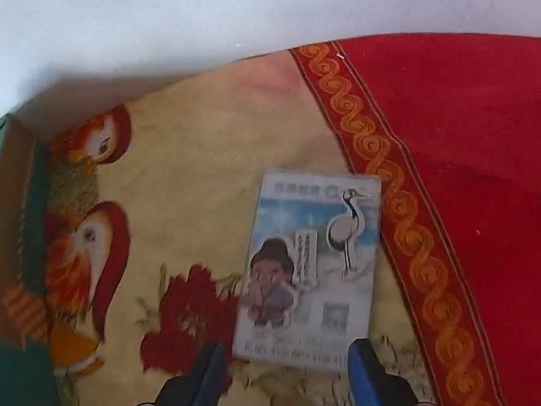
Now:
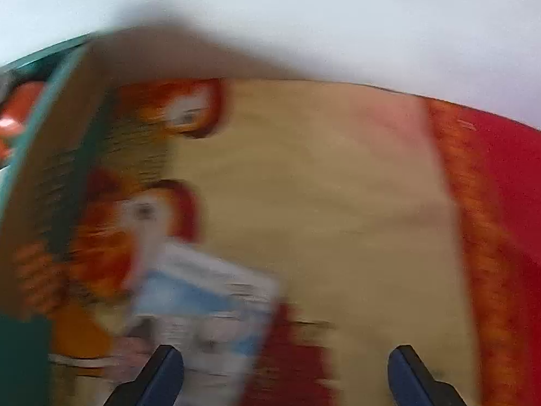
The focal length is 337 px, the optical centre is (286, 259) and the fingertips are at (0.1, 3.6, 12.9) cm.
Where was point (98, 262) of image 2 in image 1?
[66, 286]
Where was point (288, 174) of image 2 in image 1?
[185, 162]
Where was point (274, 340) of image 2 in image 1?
[202, 301]
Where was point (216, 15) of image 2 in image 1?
[93, 58]
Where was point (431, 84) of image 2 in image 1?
[296, 34]
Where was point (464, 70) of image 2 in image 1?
[317, 10]
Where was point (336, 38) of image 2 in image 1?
[193, 33]
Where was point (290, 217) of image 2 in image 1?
[194, 198]
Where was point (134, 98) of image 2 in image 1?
[62, 147]
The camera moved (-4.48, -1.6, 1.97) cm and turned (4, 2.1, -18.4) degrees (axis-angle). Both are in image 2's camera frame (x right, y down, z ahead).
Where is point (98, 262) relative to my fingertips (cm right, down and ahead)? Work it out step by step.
Same point in image 1: (66, 286)
Lens distortion: too large to triangulate
Depth by eye ≈ 14.1 cm
Right of the camera ≈ -8.9 cm
Down from the camera ≈ 0.2 cm
From the fingertips = (right, down, depth) - fingertips = (-8.9, 0.2, 14.1) - (0.1, 3.6, 12.9) = (-9.0, -3.4, 1.2) cm
If I closed now, would that point be between the fingertips? no
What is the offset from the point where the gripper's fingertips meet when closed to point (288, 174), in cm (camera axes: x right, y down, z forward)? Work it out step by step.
Same point in image 1: (185, 162)
Lens distortion: small
Without the rotation = (185, 162) rotated by (-4, -2.1, 18.4) degrees = (206, 157)
Parallax in x = 206 - 288 = -82 px
Pixels from centre = 206 - 286 = -80 px
Depth = (focal length * move right - pixels from centre * move ahead) / parallax = (337 * (-4.48) - (-80) * 1.97) / (-82) = (-1509.76 - (-157.6)) / (-82) = -1352.16 / (-82) = 16.5 cm
Right of the camera = (x - centre x) * depth / focal length = (288 - 286) * 16.5 / 337 = 0.1 cm
Down from the camera = (y - centre y) * depth / focal length = (174 - 259) * 16.5 / 337 = -4.2 cm
From the fingertips = (right, down, depth) - fingertips = (0.1, -4.2, 16.5) - (0.1, 3.6, 12.9) = (0.0, -7.8, 3.6) cm
If I closed now, would that point be between the fingertips? no
